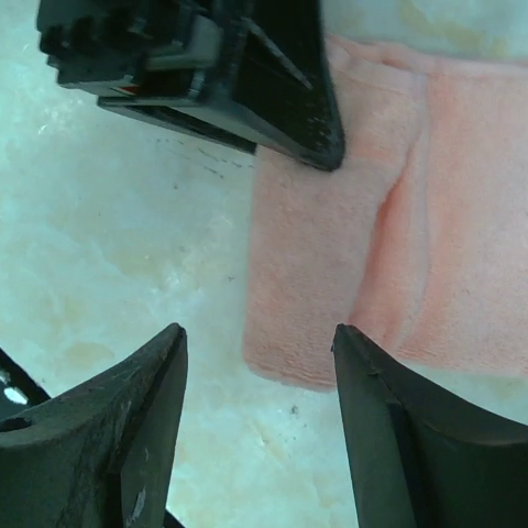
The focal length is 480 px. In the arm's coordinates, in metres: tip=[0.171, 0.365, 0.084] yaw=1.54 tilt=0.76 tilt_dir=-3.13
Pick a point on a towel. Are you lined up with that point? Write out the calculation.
Towel: at (459, 244)
Going straight down, the gripper lands at: (269, 309)
Offset right in the picture: about 0.078 m
Offset up in the picture: about 0.024 m
Picture right, in the arm's axes = (cos(yaw), sin(yaw)) = (cos(1.54), sin(1.54)) = (0.031, 1.000)
Picture up, in the arm's axes = (-sin(yaw), cos(yaw)) = (-1.000, 0.031)
Move = offset right * picture right + offset up * picture up = 0.078 * (0.031, 1.000) + 0.024 * (-1.000, 0.031) = (-0.022, 0.079) m
Target = tip + move = (0.171, 0.365) + (-0.022, 0.079) = (0.149, 0.444) m
Distance to move = sqrt((-0.022)^2 + 0.079^2) = 0.082 m
Lined up (within 0.02 m)? 0.082 >= 0.02, so no
